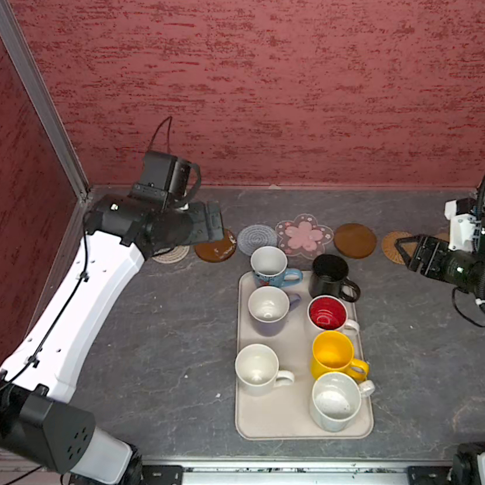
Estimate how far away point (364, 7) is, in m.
0.86
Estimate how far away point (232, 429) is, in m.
0.82
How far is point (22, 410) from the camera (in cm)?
39.9
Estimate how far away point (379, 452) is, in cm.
80.3
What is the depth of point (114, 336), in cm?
94.6
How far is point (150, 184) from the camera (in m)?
0.57
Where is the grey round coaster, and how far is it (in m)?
(251, 237), 1.116 m
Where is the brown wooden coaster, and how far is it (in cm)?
(355, 241), 111.5 cm
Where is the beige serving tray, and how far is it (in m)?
(302, 378), 0.882 m
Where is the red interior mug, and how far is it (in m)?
(326, 312), 0.949 m
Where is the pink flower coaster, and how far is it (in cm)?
(303, 236), 112.7 cm
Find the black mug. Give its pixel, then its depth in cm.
(329, 277), 99.7 cm
